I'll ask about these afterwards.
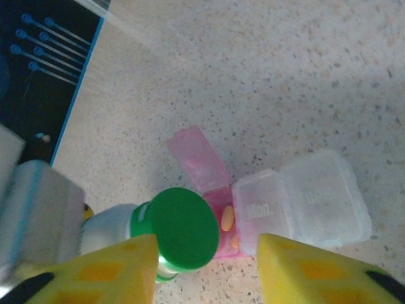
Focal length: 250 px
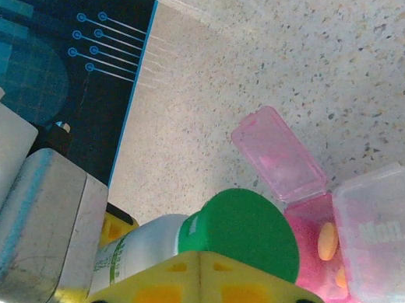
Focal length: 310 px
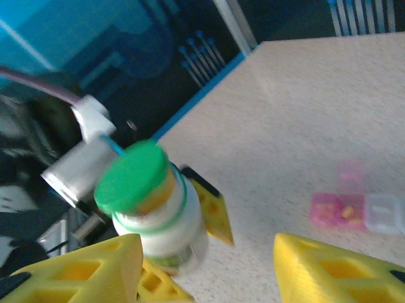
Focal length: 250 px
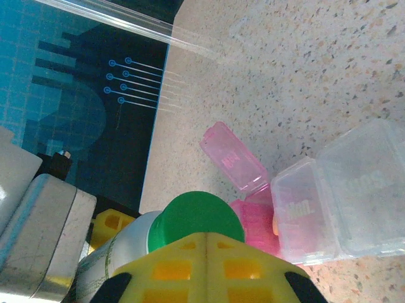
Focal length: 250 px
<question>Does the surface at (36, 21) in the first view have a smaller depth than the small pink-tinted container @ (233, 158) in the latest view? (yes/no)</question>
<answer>no</answer>
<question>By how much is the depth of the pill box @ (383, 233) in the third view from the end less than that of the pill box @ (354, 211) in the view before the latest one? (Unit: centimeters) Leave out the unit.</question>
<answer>18.0</answer>
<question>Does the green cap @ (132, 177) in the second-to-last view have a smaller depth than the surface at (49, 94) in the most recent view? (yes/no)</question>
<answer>yes</answer>
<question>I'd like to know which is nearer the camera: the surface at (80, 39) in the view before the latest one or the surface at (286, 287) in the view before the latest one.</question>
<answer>surface at (286, 287) in the view before the latest one</answer>
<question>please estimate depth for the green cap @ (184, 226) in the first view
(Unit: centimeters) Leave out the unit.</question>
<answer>11.2</answer>
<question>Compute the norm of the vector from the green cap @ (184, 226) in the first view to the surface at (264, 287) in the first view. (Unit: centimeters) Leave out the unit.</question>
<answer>4.3</answer>
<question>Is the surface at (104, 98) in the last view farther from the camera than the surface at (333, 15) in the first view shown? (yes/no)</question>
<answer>yes</answer>
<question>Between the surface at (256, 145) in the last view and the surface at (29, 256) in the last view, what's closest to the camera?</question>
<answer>surface at (29, 256) in the last view</answer>
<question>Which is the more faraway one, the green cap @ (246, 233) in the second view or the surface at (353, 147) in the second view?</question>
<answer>surface at (353, 147) in the second view</answer>
